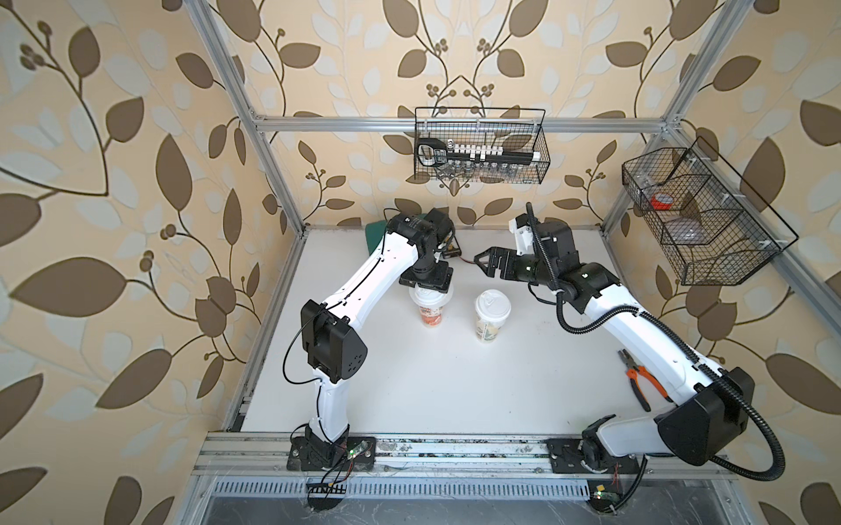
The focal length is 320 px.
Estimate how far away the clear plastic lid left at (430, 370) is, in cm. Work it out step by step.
Physical size ~ 9.0 cm
Endpoints: (414, 370), (447, 370)
Size in pixels = 447 - 414 = 33 px
Distance = focal length * physical size / size in pixels = 320 * 9.0 / 33 = 87.3 cm
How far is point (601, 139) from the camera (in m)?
0.999
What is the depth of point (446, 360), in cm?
90.9
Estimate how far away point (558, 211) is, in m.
1.209
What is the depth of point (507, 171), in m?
0.897
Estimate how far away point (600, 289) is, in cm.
53.0
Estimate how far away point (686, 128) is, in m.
0.891
